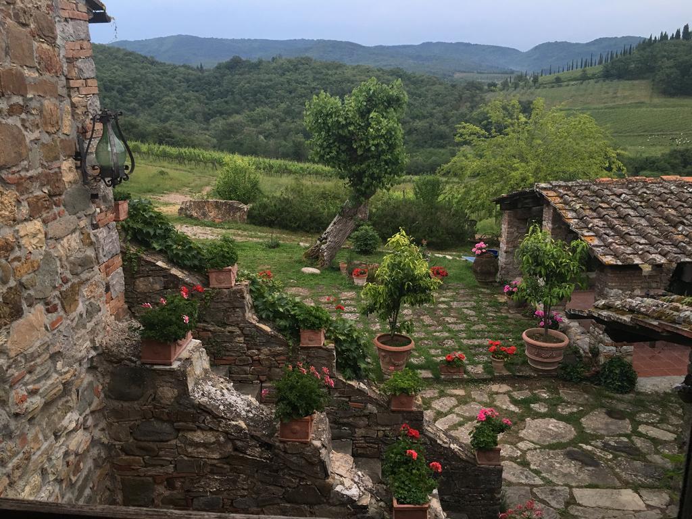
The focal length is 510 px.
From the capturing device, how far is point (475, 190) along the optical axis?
17.7 metres

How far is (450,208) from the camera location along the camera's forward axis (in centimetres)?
1956

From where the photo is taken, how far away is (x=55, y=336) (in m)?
3.38

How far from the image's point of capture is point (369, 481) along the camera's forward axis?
4.46 metres

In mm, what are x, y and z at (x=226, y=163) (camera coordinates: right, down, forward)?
(-5087, -4078, 21672)

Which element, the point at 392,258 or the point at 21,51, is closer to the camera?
the point at 21,51

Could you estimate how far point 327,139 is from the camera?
12.9 m

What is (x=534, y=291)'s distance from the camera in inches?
339

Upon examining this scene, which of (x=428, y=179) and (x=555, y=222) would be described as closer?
(x=555, y=222)

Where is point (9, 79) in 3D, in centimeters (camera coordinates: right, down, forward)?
(-192, -103, 290)

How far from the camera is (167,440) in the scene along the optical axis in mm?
4133

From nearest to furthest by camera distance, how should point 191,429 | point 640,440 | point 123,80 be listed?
point 191,429 → point 640,440 → point 123,80

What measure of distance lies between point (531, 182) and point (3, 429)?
16.3 m

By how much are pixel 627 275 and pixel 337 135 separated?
7425 mm

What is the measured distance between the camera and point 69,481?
3.62m

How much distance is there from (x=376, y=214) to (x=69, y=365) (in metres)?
16.2

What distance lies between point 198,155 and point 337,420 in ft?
103

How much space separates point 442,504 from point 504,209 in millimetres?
8822

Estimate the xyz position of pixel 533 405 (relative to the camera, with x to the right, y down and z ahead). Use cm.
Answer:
(282, 220, 764)

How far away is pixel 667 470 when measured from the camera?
6141mm

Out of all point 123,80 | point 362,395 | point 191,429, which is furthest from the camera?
point 123,80

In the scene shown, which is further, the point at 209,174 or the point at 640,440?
the point at 209,174

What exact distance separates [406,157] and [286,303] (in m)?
8.22
